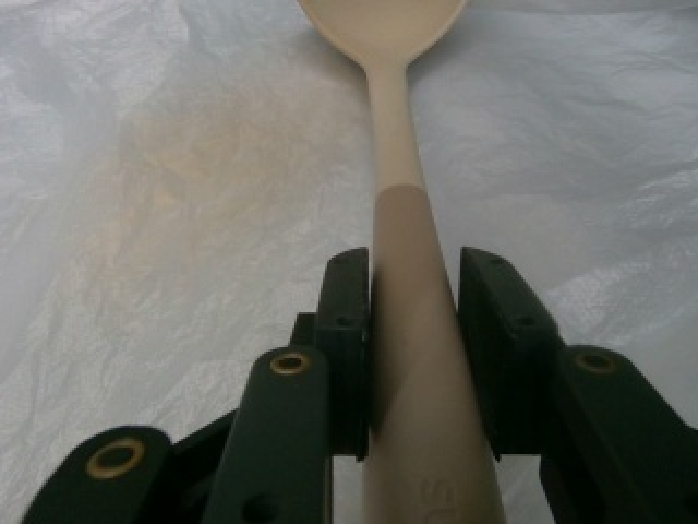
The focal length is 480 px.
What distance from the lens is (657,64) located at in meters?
0.212

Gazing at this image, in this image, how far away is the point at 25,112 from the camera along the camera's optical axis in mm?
210

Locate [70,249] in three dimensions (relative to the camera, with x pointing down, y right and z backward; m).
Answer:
(-0.004, -0.095, -0.164)

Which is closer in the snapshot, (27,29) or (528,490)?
(528,490)

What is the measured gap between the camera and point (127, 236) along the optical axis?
0.167 m

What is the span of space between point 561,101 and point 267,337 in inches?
6.20

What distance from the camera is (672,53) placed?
21.5 centimetres

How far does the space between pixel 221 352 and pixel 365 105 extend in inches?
4.82

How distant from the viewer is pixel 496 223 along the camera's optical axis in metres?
0.163

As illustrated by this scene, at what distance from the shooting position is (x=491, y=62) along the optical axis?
8.52 inches

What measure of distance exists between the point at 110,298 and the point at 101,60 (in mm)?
140

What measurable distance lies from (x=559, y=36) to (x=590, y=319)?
15.9cm

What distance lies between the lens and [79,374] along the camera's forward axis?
0.138m

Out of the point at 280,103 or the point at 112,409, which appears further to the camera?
the point at 280,103

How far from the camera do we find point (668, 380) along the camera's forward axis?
0.127 meters

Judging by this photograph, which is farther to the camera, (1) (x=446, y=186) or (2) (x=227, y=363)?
(1) (x=446, y=186)

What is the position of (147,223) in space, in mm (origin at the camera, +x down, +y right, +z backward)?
(-13, -71, -170)

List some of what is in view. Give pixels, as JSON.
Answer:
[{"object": "beige spoon", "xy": [406, 206]}]
